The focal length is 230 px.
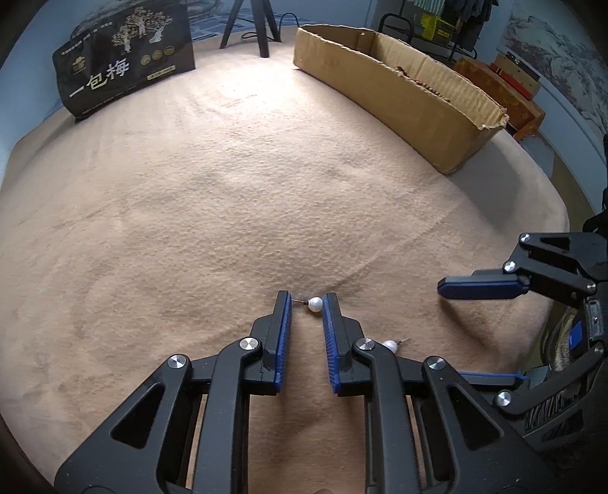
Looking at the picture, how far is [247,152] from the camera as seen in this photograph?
17.0cm

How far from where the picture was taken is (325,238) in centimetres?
14.2

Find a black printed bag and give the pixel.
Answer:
[121, 68]

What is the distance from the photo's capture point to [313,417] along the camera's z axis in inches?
3.76

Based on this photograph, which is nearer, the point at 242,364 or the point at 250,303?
the point at 242,364

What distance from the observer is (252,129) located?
18.4cm

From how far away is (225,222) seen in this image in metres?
0.141

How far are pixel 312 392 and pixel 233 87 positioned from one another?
0.302 m

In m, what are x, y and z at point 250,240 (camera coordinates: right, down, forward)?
(-0.032, 0.000, 0.137)

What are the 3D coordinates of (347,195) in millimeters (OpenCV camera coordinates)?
(30, -31, 159)

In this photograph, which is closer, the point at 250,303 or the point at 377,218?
the point at 250,303

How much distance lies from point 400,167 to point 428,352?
0.475 ft

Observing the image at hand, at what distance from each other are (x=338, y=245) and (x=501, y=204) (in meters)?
0.199

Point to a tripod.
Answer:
[260, 28]

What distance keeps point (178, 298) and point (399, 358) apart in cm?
11.6

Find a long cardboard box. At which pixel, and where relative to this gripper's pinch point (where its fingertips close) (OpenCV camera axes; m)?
(399, 95), offset (0.084, -0.164, 0.037)

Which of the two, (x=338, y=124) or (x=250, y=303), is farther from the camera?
(x=338, y=124)

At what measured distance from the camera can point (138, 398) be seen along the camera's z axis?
1.72 inches

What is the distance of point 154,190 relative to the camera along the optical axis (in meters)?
0.147

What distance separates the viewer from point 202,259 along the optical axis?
0.422 feet
